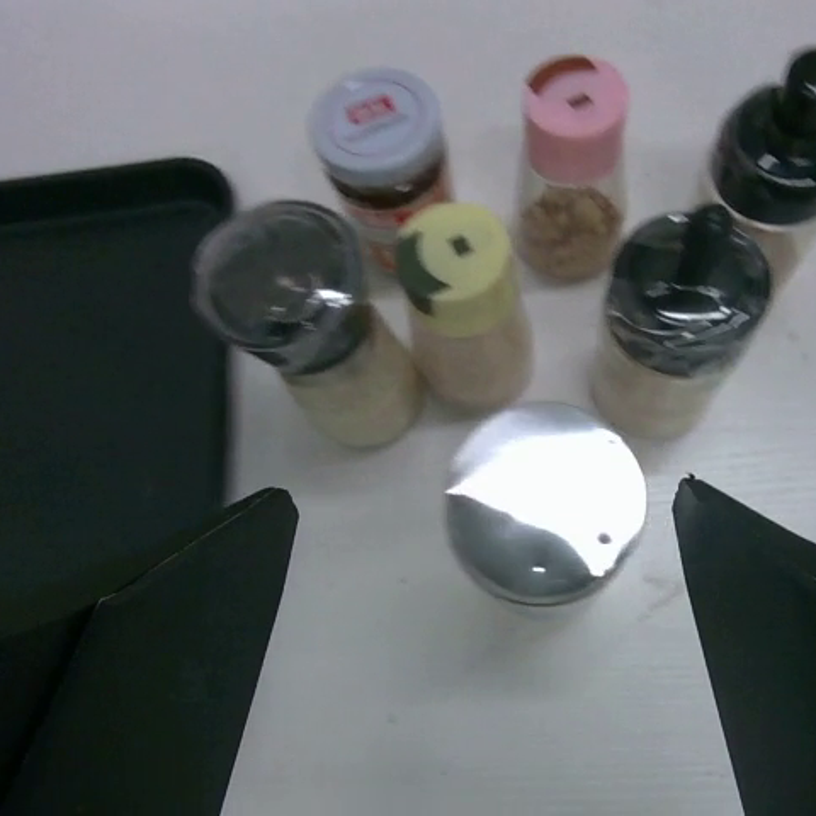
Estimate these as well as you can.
Report the distance the black tray at (90, 373) lies ahead of the fingertips along the gripper's heading. Answer in inches. The black tray at (90, 373) is 7.2in ahead.
How much left-right adjustment before the fingers are lined up with the black-lidded jar at (782, 162), in inches? Close to 4.6in right.
Gripper fingertips — closer to the pink-lidded jar at (572, 208) or the yellow-lidded jar at (454, 254)? Should be the yellow-lidded jar.
What is the lateral distance, with direction, from the gripper tips to the black tray at (90, 373), in inches? Around 9.0in left.
How far should I advance the hand so its fingertips are level with the grey-lidded jar at (689, 293), in inches? About 4.4in, forward only.
How far in front of the tool tip does the black-lidded jar at (782, 162) sit along the tool axis, ignoring sideways offset, in inches? 6.5in or so.
